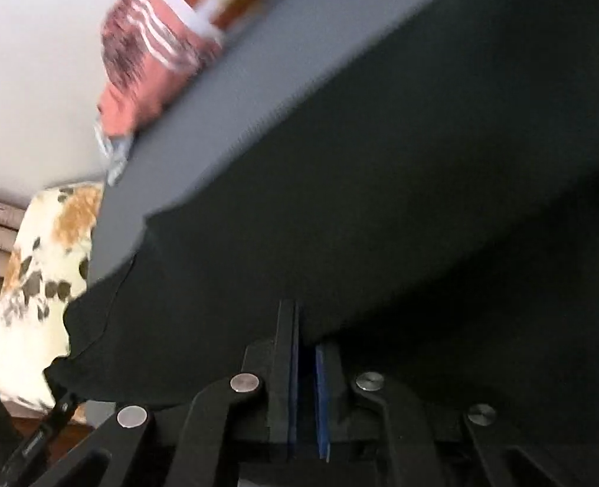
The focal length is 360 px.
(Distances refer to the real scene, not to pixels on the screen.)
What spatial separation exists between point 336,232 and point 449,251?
0.190 feet

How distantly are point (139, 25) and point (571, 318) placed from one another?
0.561 m

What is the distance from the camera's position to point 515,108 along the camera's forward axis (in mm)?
106

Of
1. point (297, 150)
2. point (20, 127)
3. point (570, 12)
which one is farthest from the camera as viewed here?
point (20, 127)

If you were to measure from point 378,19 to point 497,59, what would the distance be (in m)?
0.155

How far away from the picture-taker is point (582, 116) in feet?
0.286

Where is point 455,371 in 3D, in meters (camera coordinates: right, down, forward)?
(0.056, 0.047, 0.118)

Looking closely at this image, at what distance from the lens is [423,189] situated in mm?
134

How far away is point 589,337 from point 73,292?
880mm

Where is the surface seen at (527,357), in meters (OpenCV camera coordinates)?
(0.075, 0.039, 0.099)

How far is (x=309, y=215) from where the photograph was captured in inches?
7.12

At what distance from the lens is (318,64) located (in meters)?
0.273

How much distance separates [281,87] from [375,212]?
20.6 cm

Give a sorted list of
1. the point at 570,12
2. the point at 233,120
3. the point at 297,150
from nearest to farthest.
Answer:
the point at 570,12, the point at 297,150, the point at 233,120

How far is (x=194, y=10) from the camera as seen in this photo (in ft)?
1.179

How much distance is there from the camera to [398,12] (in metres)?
0.217

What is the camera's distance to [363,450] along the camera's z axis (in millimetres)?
67

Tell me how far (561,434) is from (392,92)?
0.154m

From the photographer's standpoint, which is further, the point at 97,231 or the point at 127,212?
the point at 97,231

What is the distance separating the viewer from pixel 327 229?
0.562ft

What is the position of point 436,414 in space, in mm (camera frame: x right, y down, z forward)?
(30, 39, 72)

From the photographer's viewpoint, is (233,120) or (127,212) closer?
(233,120)

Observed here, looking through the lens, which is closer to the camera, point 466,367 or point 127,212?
point 466,367
